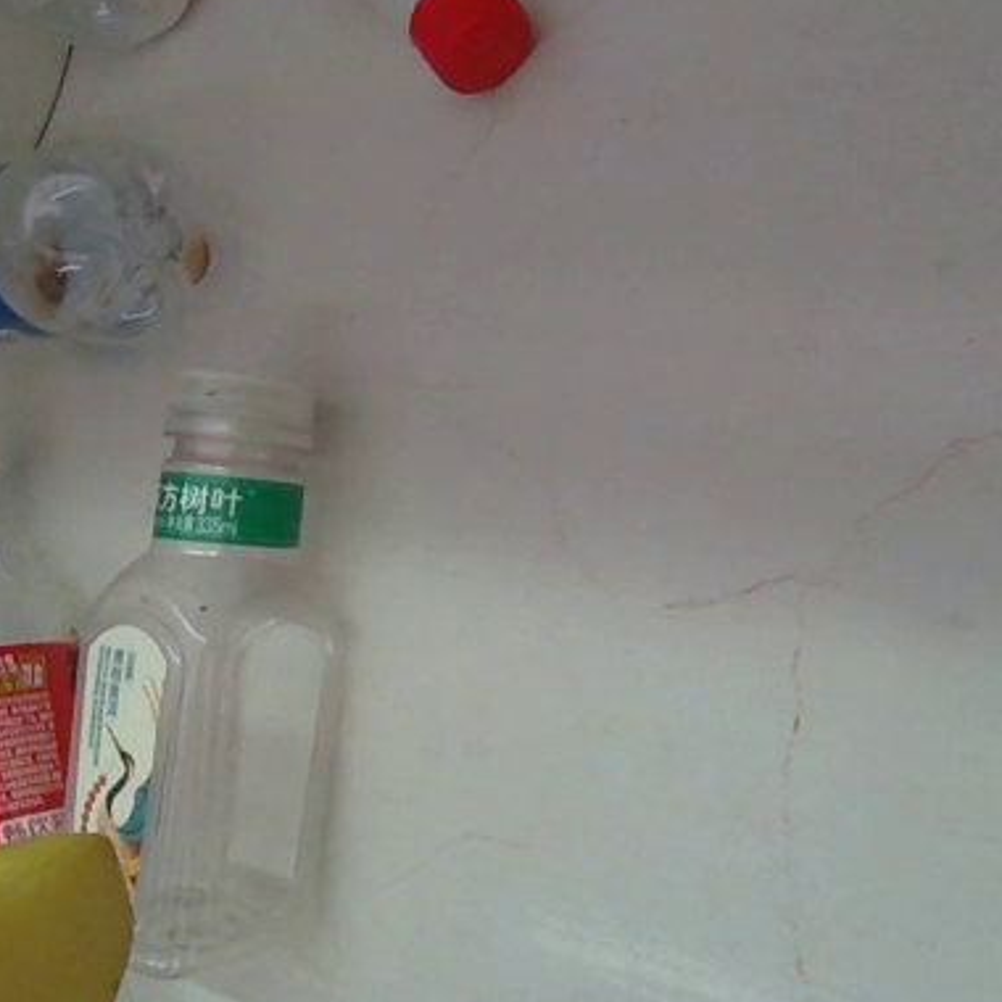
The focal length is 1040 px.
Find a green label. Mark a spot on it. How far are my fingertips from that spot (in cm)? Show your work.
Where the fingertips would meet: at (634, 890), depth ≈ 9.4 cm
Green label: at (199, 507), depth ≈ 28.1 cm
Ahead = object depth − fingertip depth = 28.1 − 9.4 = 18.7 cm
Right of the fingertips ≈ -11.6 cm
Down from the fingertips ≈ -3.7 cm
Distance = √(ahead² + right² + down²) = √(18.7² + (-11.6)² + (-3.7)²) = 22.3 cm
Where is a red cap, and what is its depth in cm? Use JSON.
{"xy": [470, 25], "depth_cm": 27.3}
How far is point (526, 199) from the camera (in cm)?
29.2
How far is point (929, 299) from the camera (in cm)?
24.0
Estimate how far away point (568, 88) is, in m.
0.287
